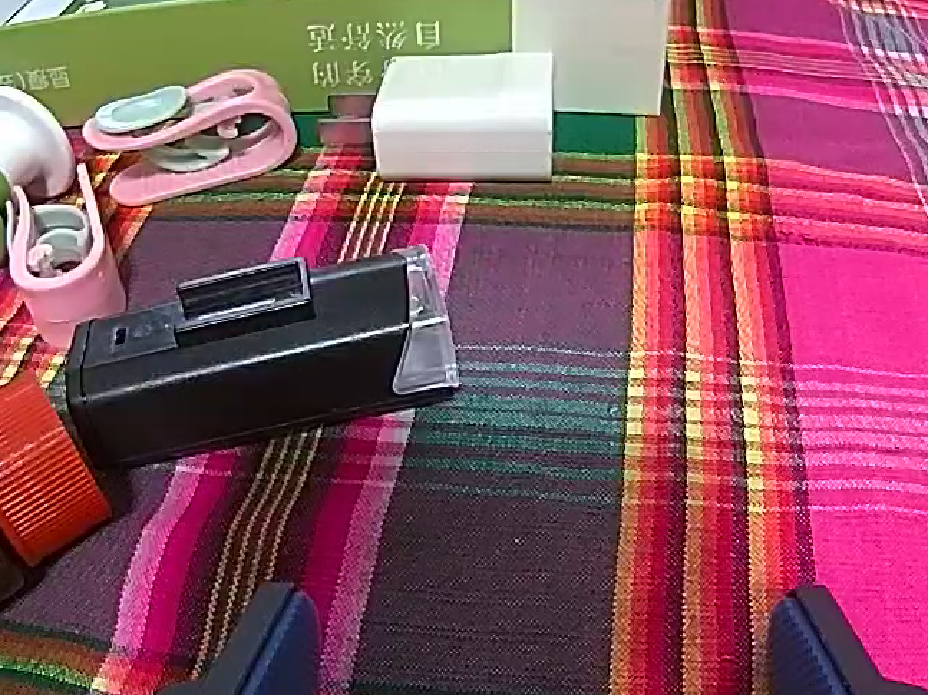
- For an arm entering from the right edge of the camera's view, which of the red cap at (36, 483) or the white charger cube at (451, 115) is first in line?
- The white charger cube
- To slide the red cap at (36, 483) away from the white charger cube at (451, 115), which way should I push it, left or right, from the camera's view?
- Left
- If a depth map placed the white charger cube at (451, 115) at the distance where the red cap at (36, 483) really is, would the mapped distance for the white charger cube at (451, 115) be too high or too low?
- Too low
